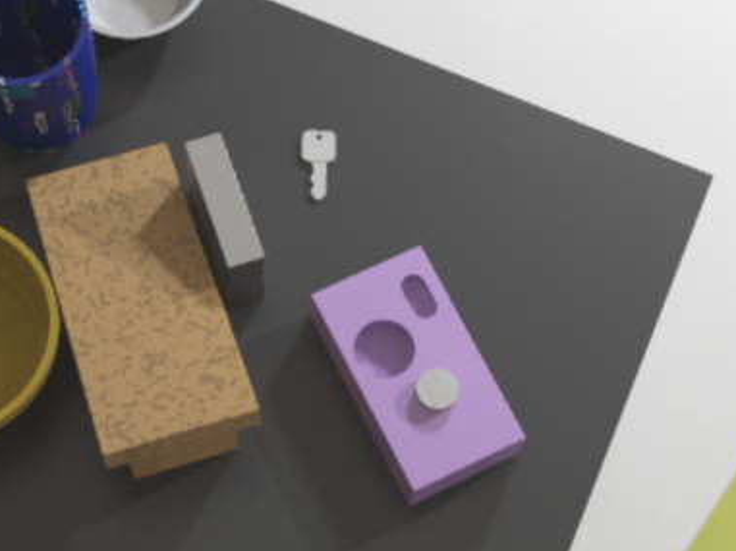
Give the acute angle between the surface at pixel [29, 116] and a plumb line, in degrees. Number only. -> 2
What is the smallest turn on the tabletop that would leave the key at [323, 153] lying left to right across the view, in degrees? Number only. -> 89
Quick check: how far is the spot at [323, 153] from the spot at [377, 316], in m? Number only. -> 0.118
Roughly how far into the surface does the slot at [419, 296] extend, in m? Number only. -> 0.008
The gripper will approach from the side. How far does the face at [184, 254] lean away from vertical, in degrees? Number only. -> 73
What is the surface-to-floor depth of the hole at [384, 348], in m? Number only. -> 0.013
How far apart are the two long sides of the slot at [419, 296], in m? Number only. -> 0.014
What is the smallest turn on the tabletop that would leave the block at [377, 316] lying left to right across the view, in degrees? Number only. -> 63
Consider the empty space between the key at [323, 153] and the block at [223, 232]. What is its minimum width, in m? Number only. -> 0.046
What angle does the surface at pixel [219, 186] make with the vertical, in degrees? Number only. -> 90
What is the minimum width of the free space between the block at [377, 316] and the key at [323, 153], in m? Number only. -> 0.060
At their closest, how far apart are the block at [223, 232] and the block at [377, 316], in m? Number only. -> 0.028
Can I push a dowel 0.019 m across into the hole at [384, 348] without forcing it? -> yep
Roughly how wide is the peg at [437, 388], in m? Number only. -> 0.023
